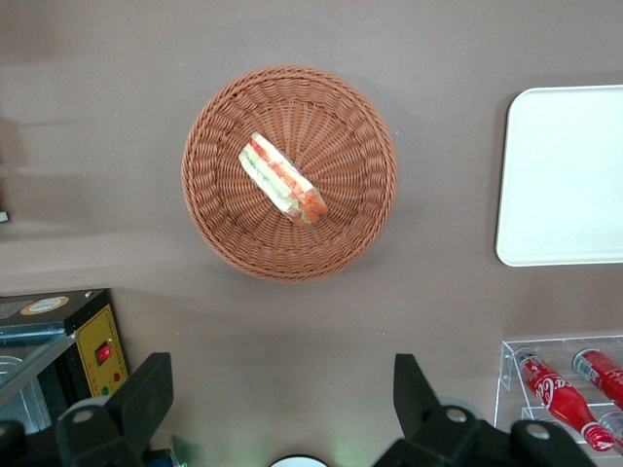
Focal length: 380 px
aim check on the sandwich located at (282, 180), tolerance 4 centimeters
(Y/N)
N

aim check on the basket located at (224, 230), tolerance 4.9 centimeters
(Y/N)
N

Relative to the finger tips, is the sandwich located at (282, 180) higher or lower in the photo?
higher

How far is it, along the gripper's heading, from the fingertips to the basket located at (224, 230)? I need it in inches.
15.6 inches

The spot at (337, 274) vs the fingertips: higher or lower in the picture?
higher

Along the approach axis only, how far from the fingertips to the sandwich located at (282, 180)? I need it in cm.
31.6 centimeters

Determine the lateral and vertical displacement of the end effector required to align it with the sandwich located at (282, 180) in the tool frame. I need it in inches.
left by 1.0 inches; up by 2.8 inches

